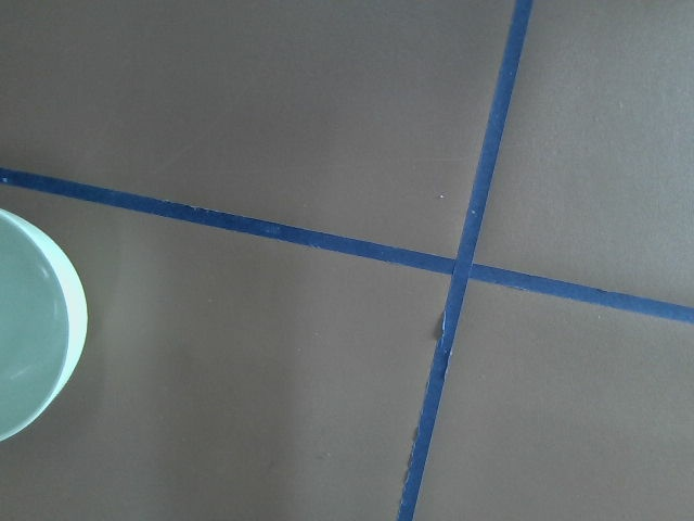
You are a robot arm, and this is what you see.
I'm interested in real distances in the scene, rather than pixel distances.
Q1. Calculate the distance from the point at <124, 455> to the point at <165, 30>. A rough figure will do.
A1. approx. 27 cm

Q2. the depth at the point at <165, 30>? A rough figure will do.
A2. approx. 30 cm

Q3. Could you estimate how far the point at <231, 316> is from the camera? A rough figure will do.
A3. approx. 32 cm

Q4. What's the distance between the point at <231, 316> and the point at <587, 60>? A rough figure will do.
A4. approx. 27 cm

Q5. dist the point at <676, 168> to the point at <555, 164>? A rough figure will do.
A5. approx. 7 cm

